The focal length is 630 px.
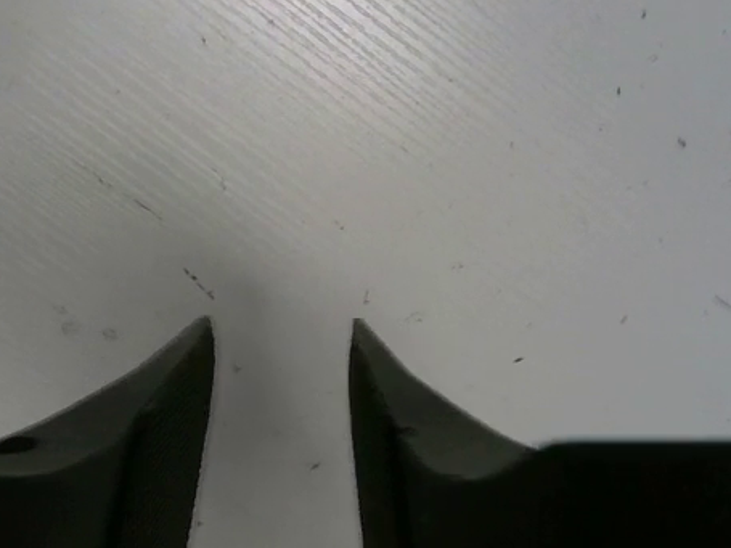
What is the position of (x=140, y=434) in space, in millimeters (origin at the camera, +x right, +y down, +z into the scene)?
(-30, 21, 81)

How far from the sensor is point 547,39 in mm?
238

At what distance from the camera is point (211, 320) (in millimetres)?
241

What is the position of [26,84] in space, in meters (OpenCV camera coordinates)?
(-0.119, -0.066, 0.208)

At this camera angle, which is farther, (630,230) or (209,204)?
(630,230)

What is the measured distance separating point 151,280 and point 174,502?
144 mm

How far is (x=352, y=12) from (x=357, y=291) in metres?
0.104

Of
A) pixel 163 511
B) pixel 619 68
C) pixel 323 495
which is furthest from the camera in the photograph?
pixel 323 495

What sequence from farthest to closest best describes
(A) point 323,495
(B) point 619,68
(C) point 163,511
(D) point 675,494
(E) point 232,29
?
(A) point 323,495, (B) point 619,68, (E) point 232,29, (C) point 163,511, (D) point 675,494

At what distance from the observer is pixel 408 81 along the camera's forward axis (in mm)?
232

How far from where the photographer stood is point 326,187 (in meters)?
0.237

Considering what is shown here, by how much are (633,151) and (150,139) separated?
18.5 cm

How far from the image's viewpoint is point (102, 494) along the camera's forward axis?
6.5 centimetres

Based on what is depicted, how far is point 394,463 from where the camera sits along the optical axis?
0.078m

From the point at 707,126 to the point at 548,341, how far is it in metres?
0.105

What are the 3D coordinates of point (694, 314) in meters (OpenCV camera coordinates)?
(0.138, 0.017, 0.278)

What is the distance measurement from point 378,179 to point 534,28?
7.9cm

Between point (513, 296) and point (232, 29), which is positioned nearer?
point (232, 29)

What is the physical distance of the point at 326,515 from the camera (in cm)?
27.1

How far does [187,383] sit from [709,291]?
0.241 meters

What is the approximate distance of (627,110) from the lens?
0.250 m

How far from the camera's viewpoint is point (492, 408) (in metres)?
0.272

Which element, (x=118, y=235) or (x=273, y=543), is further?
(x=273, y=543)
